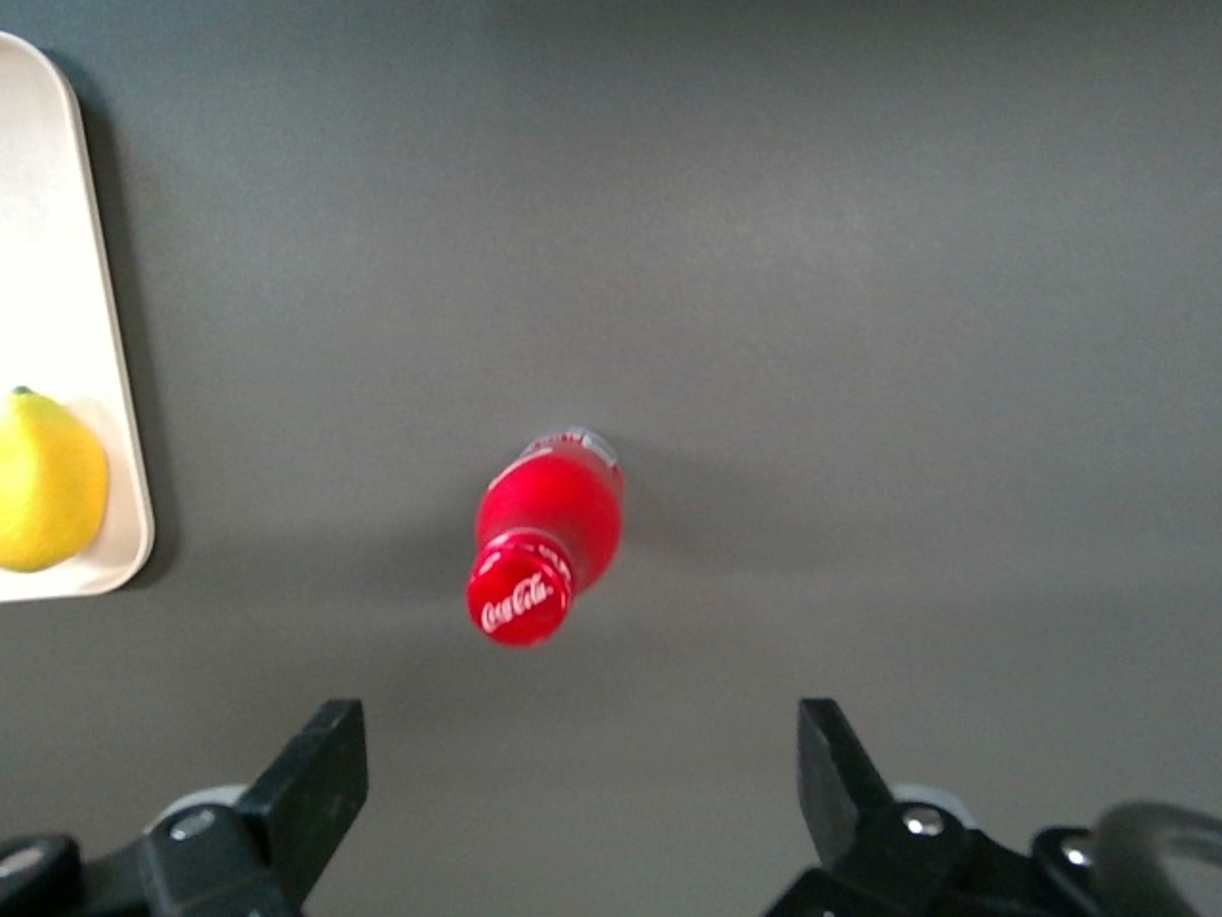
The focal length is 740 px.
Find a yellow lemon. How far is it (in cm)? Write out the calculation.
Pixel: (52, 459)
Edge pixels: (54, 402), (54, 564)
Size in pixels = 564 − 402 = 162 px
Physical size ≈ 7.5 cm
Distance from the camera = focal length × physical size ÷ size in pixels = 740 × 7.5 ÷ 162 = 34.3 cm
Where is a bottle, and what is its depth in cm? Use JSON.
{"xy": [548, 524], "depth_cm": 21.5}
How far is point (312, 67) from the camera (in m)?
0.333
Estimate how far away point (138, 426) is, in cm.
35.5
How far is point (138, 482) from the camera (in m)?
0.352
